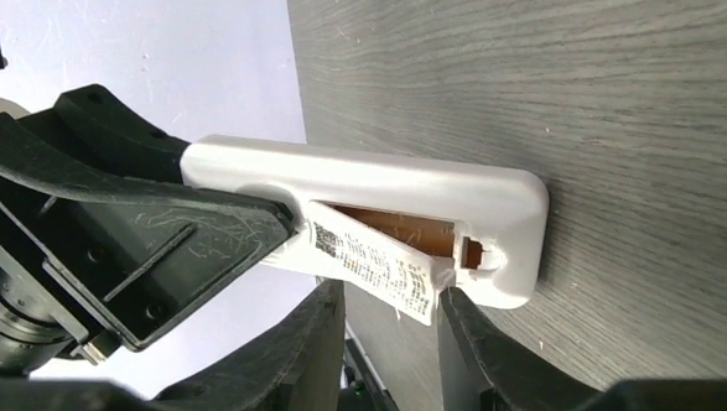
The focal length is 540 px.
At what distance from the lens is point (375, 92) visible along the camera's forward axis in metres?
0.340

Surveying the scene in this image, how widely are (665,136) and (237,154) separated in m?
0.134

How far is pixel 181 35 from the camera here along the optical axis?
2.185 feet

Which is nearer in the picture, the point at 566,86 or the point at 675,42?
the point at 675,42

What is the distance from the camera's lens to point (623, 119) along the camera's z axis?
131 millimetres

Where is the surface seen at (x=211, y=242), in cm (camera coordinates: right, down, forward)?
(-5.3, 1.3, 19.3)

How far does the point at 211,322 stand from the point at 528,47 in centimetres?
70.0

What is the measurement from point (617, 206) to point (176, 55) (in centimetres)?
63.4

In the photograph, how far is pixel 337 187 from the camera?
7.01 inches

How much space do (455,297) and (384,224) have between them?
0.179 ft

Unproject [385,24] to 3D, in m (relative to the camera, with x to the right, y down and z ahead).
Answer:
(0.013, -0.098, 0.296)

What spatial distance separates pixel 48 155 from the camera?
0.201 meters

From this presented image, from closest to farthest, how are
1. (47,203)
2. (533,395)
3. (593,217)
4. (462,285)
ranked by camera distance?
(533,395) → (593,217) → (462,285) → (47,203)

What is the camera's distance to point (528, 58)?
168mm

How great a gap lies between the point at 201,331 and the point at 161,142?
60.2cm

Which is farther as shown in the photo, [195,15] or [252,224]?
[195,15]

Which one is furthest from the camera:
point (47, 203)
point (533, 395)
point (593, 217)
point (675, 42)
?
point (47, 203)

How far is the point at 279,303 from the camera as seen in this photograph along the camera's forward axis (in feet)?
2.626

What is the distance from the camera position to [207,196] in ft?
0.618

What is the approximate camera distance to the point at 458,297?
126 mm

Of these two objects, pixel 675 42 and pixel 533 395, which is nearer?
pixel 533 395

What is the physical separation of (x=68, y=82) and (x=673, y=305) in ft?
2.260

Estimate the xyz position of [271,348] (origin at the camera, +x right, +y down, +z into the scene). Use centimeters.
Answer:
(-1.6, 2.6, 9.6)
